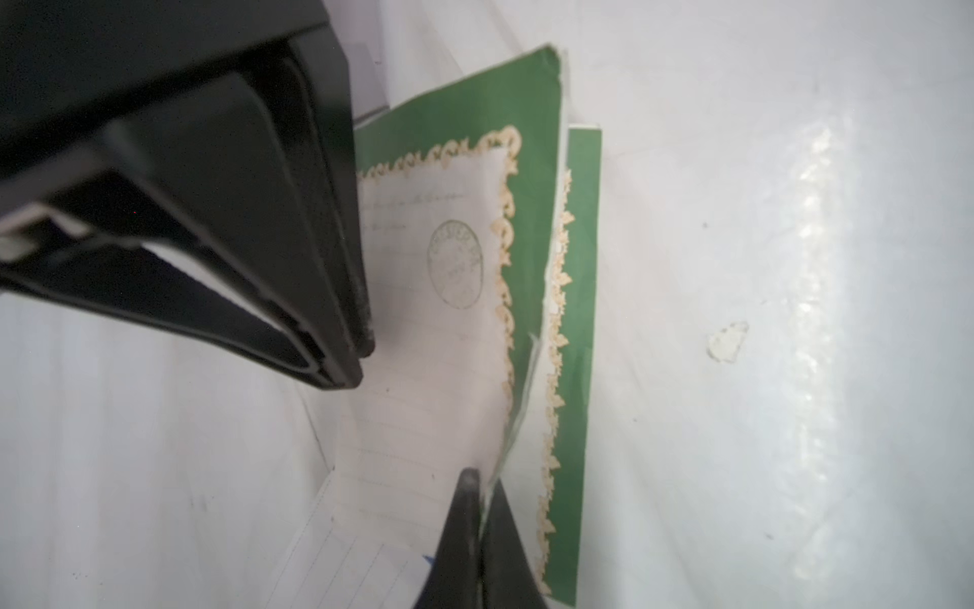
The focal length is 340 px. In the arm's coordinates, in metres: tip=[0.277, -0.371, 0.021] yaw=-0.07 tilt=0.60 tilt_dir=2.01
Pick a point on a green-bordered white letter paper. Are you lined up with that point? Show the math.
Green-bordered white letter paper: pixel (421, 253)
Spot straight below the gripper: (493, 472)
Gap right in the picture ≈ -0.017 m
Gap up in the picture ≈ 0.063 m
Picture right, in the arm's axes = (cos(yaw), sin(yaw)) = (cos(-0.07), sin(-0.07)) = (0.998, -0.070)
Picture up, in the arm's axes = (-sin(yaw), cos(yaw)) = (0.070, 0.998)
Move = gap right × picture right + gap up × picture up = -0.017 × (0.998, -0.070) + 0.063 × (0.070, 0.998) = (-0.013, 0.064) m
Target = tip + move = (0.277, -0.371) + (-0.013, 0.064) = (0.264, -0.307) m
Distance to move = √((-0.013)² + 0.064²) = 0.065 m
Lined up (within 0.02 m)? 0.065 ≥ 0.02, so no
